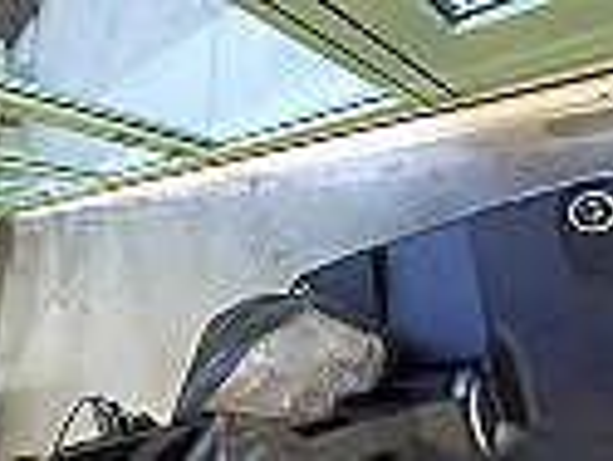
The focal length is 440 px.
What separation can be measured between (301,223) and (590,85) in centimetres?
77.8

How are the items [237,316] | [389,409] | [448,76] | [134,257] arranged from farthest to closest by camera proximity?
[134,257], [448,76], [237,316], [389,409]

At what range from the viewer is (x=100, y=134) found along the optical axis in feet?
4.59

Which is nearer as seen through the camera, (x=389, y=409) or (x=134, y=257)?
(x=389, y=409)

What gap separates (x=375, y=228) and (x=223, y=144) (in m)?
0.74

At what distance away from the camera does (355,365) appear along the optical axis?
0.65m

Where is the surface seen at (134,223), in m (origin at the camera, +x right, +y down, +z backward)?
(-0.833, -0.036, -2.134)

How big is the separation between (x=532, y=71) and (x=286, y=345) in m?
0.70

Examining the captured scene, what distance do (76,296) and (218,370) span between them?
230.5 cm

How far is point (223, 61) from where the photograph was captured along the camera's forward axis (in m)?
1.72

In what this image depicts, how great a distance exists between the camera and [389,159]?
113.6cm

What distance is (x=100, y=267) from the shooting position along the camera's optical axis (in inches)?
92.78

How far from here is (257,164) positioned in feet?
4.98

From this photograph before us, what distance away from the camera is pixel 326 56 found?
83.9 cm

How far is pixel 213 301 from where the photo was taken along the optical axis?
159.7 cm

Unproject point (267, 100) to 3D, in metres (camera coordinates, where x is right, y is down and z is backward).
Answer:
(-0.134, -0.441, -1.500)

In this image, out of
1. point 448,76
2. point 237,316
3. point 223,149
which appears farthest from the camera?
point 223,149

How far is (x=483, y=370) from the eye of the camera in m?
0.64

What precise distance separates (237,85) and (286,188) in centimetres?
50.4

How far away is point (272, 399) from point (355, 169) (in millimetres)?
736

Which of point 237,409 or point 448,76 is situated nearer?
point 237,409

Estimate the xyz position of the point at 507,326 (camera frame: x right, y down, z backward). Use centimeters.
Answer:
(28.9, 13.8, -64.4)

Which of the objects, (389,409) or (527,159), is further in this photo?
(527,159)
